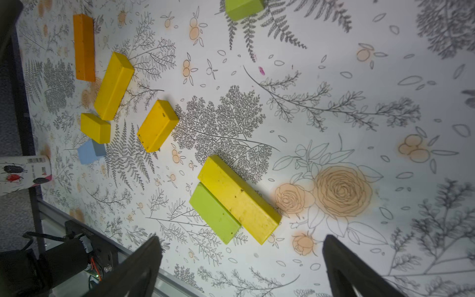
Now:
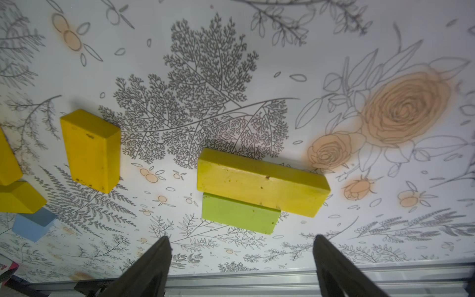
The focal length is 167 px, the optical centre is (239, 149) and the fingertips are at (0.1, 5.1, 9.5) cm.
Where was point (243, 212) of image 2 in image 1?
[216, 211]
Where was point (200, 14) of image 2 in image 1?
[246, 87]
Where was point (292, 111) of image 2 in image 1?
[274, 157]
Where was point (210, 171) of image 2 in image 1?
[211, 167]
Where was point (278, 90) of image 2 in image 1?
[270, 140]
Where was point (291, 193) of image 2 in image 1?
[252, 212]
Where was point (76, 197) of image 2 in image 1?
[126, 148]
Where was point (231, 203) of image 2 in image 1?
[212, 198]
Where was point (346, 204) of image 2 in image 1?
[292, 255]
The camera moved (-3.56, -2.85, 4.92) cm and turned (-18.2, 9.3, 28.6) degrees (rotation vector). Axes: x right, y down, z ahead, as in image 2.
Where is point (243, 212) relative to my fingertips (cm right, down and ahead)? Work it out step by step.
Match in image 1: (216, 211)
Lens distortion: small
With the camera's turn undone = (216, 211) rotated by (18.2, -9.3, -28.6) degrees = (210, 168)
Shift in y = 168 - 212 = -44 px
Pixels from centre = 168 - 149 = 19 px
Depth = (focal length * move down - pixels from centre * move ahead) / shift = (167 * (-2.85) - 19 * 4.92) / (-44) = (-475.95 - 93.48) / (-44) = -569.43 / (-44) = 12.9 cm
Right of the camera: about 0.3 cm
Down from the camera: about 4.6 cm
Offset = (right, down, depth) - fingertips = (0.3, 4.6, 12.9) - (0.1, 5.1, 9.5) = (0.2, -0.5, 3.4) cm
Between the fingers? no
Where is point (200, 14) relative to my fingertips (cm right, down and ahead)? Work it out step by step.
Match in image 1: (246, 87)
Lens distortion: small, but non-square pixels can throw off triangulation
Depth by eye: about 7.9 cm
Right of the camera: about -1.9 cm
Down from the camera: about -6.0 cm
Offset = (right, down, depth) - fingertips = (-1.9, -6.0, 7.9) - (0.1, 5.1, 9.5) = (-2.0, -11.1, -1.6) cm
Between the fingers? no
